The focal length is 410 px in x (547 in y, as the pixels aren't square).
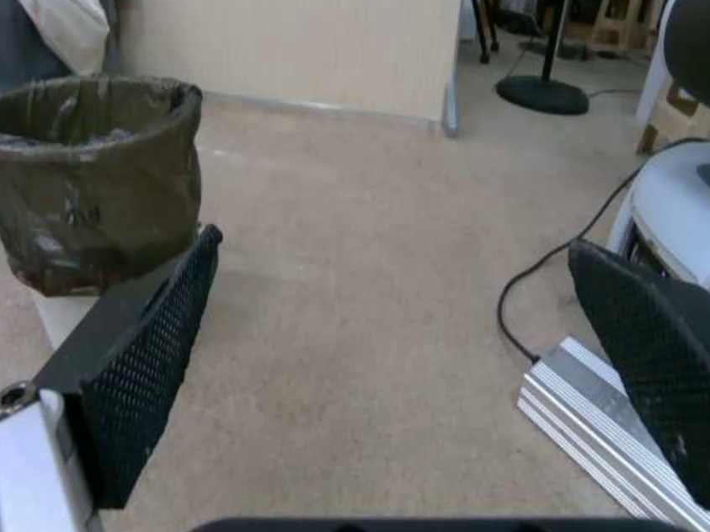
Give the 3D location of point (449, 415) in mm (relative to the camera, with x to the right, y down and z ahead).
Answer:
(121, 143, 525)

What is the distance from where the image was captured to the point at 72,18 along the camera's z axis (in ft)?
3.659

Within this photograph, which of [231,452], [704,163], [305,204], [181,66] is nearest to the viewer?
[231,452]

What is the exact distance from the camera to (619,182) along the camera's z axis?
1157 millimetres

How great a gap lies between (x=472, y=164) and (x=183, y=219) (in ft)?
2.838

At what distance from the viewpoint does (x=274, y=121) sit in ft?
4.296

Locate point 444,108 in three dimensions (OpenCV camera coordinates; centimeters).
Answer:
(30.7, -40.9, 140.2)

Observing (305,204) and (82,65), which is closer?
(305,204)

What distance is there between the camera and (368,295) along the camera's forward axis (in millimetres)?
700

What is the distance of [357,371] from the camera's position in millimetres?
571

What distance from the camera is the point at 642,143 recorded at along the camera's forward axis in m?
1.354

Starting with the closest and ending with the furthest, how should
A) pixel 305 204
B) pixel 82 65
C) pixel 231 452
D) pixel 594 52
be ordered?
pixel 231 452, pixel 305 204, pixel 82 65, pixel 594 52

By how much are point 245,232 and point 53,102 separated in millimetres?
344

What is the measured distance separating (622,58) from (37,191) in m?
3.501

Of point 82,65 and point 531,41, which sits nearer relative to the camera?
point 82,65

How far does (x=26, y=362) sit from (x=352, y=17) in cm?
114.7

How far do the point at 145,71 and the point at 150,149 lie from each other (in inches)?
47.26

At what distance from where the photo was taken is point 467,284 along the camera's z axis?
2.434ft

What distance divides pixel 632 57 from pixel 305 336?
3.428m

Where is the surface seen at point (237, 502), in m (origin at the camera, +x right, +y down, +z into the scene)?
(-0.121, 0.183, 0.428)

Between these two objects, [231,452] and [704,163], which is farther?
[704,163]

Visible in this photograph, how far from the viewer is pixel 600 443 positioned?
17.81 inches

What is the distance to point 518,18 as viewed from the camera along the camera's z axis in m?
3.332
